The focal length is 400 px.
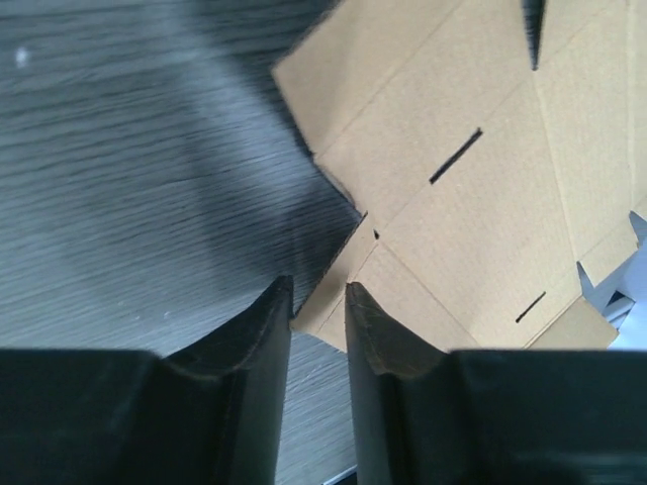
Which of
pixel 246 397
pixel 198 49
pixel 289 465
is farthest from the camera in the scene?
pixel 289 465

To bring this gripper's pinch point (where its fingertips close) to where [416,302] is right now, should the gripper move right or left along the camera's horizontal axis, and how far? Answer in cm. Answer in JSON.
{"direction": "right", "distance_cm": 5.1}

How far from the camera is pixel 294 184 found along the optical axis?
0.14 metres

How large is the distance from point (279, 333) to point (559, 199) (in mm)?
194

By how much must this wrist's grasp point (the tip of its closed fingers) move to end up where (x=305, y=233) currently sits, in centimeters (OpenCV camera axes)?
(-0.5, -2.1, 0.2)

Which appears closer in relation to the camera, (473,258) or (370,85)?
(370,85)

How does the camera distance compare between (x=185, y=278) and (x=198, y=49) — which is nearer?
(x=198, y=49)

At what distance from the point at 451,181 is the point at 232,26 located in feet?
0.36

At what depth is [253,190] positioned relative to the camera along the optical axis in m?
0.13

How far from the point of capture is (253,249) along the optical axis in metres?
0.14

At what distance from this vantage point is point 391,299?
0.643 feet

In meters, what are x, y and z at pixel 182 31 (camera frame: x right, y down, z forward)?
(-0.035, -0.052, 0.098)

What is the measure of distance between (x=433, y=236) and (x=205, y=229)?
0.11 meters

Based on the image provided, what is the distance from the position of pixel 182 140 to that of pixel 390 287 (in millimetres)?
118

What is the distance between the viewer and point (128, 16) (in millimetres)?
91

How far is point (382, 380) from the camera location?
58mm

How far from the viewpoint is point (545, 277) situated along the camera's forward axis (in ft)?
0.90

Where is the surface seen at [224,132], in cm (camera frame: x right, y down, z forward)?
(-2.9, -3.2, 11.6)

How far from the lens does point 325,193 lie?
5.73 inches

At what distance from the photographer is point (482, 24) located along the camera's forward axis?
136 mm

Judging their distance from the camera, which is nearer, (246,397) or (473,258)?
(246,397)

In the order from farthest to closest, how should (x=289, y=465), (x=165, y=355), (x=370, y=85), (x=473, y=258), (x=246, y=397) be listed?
(x=289, y=465) → (x=473, y=258) → (x=165, y=355) → (x=370, y=85) → (x=246, y=397)

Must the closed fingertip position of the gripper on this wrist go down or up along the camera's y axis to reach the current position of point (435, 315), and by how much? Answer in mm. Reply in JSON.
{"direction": "down", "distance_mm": 24}

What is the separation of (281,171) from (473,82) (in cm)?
8.1

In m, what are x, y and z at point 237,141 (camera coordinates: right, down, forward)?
(-0.027, -0.030, 0.119)

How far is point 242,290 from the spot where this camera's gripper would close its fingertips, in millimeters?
29

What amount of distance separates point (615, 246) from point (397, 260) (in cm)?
23.0
